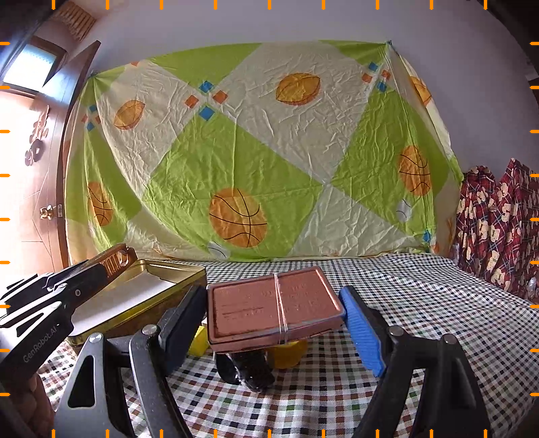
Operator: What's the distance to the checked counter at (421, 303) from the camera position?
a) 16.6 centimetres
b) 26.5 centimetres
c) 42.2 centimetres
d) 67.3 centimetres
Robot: b
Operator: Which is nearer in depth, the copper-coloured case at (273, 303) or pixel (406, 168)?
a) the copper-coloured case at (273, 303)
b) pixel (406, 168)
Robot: a
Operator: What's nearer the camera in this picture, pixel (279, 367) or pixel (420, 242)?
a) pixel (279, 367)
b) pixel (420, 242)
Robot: a
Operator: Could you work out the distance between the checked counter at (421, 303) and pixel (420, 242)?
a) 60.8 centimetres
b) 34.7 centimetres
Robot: b
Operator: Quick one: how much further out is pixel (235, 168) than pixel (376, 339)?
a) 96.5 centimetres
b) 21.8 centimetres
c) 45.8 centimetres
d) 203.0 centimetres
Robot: c
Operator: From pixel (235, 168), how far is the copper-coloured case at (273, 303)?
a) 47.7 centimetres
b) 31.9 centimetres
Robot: a
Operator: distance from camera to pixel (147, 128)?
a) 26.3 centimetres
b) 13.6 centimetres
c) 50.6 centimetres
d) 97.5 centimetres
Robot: c
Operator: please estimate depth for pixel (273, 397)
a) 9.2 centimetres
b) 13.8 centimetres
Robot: b
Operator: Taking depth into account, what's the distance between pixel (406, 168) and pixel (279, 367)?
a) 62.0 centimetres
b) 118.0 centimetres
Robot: a
